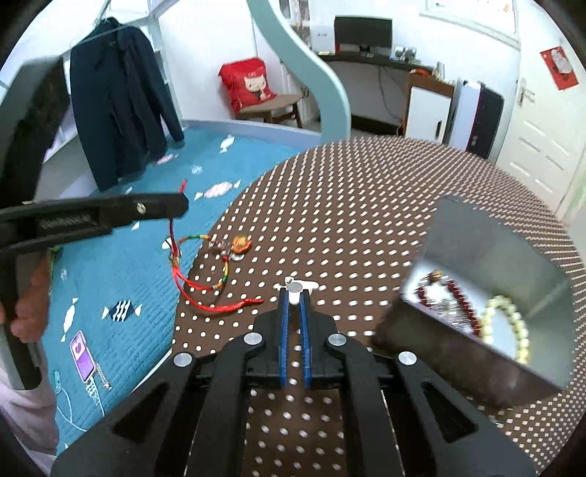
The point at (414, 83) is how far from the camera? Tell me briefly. The depth of the point at (414, 83) is 99.0 cm.
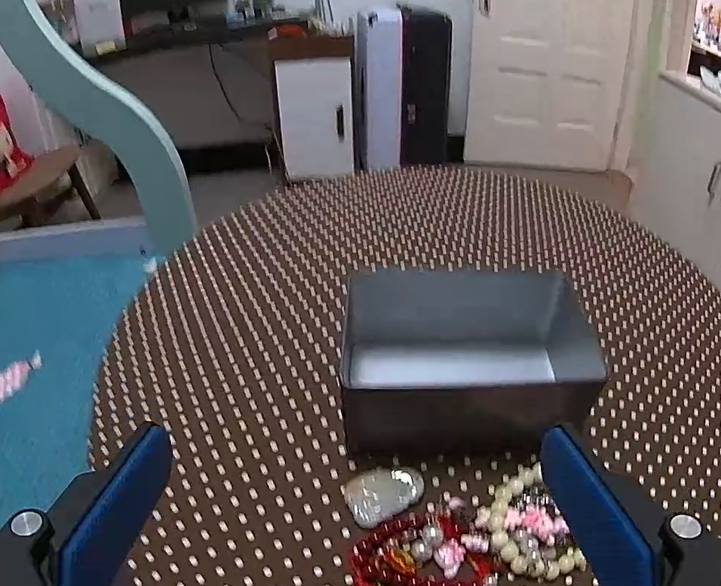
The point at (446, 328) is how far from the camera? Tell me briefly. The depth of the point at (446, 328) is 32.0 cm.
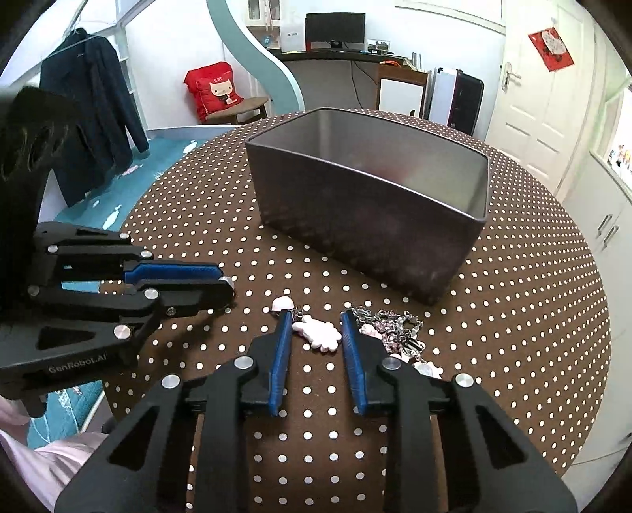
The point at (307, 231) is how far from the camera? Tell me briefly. The depth of the point at (307, 231) is 16.0 cm.
